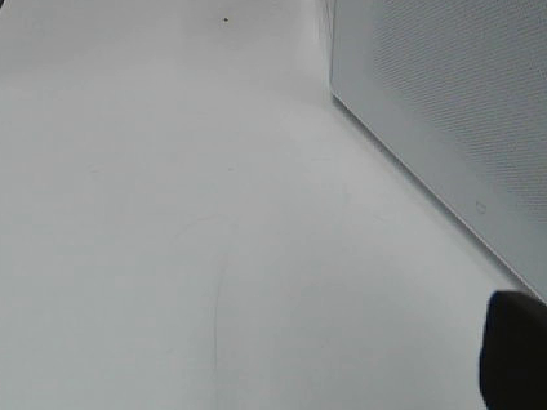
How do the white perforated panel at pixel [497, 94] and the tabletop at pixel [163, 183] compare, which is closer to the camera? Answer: The white perforated panel is in front.
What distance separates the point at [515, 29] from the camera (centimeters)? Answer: Estimated at 33.2 centimeters.
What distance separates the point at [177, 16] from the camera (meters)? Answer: Around 0.634 meters.
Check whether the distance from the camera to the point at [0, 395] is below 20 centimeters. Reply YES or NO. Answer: NO.
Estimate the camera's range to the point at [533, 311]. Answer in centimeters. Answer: Maybe 11.1 centimeters.
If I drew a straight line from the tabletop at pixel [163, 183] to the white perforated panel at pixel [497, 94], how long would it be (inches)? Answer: Close to 9.6 inches.
